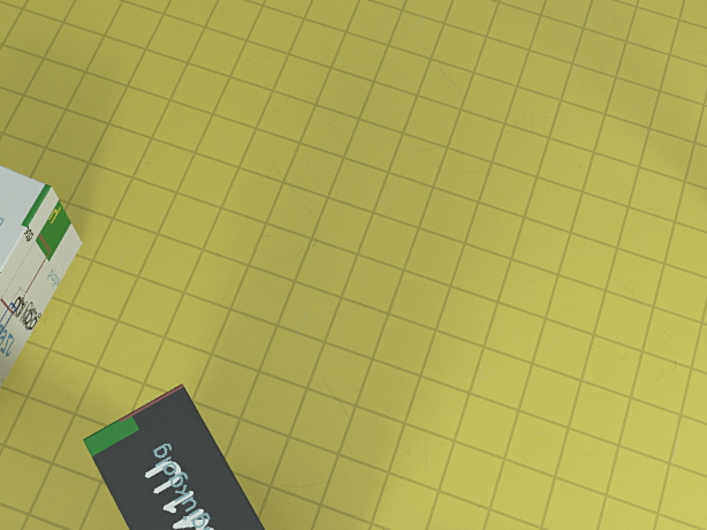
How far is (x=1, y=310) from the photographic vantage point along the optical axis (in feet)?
1.56

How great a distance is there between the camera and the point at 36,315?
1.700 ft

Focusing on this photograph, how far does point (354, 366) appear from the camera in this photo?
20.65 inches

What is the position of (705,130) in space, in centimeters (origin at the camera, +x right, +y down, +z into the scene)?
(21.0, -8.0, 58.9)

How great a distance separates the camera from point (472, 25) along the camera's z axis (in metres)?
0.61

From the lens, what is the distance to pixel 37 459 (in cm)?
49.8

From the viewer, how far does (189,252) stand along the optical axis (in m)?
0.54

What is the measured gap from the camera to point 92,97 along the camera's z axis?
0.58 metres

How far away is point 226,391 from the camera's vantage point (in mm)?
516

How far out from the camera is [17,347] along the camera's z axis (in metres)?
0.51
